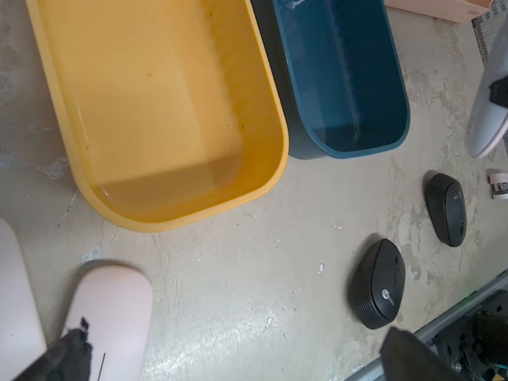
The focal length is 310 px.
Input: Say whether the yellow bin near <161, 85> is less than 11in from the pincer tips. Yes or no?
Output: Yes
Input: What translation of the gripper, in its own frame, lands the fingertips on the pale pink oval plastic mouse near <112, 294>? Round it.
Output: Left 4in, down 3in, forward 4in
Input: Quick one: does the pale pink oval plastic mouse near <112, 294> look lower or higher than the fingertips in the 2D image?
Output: Higher
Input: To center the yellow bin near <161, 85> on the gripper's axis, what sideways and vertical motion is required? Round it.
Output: Left 3in, up 1in
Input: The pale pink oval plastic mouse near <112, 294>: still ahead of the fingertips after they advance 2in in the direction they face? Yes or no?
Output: Yes
